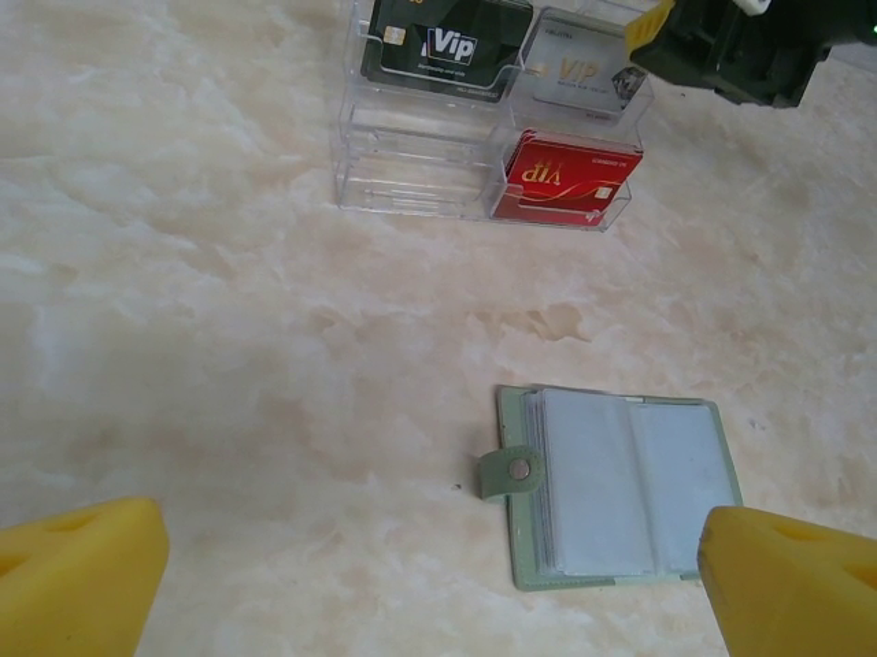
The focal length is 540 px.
Give me the width of the card holder at 617,486, please. Give it in centimeters. Number only.
=> 10.3
